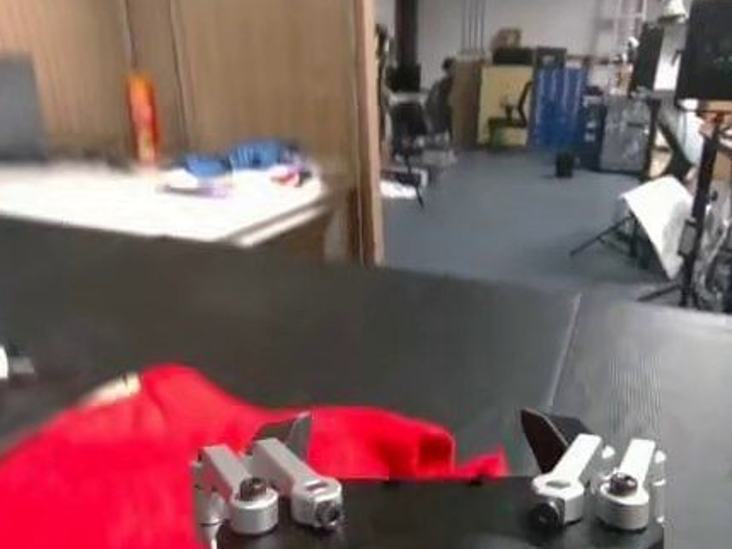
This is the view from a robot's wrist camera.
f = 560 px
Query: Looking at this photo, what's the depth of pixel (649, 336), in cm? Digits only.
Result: 47.7
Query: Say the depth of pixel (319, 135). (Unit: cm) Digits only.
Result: 156.0
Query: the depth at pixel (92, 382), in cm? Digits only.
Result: 43.0
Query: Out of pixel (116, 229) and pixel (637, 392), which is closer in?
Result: pixel (637, 392)
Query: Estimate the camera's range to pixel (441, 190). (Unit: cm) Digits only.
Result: 500.0
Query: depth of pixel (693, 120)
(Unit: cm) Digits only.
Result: 328.8
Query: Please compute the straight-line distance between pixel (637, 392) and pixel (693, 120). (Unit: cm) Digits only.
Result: 353.5
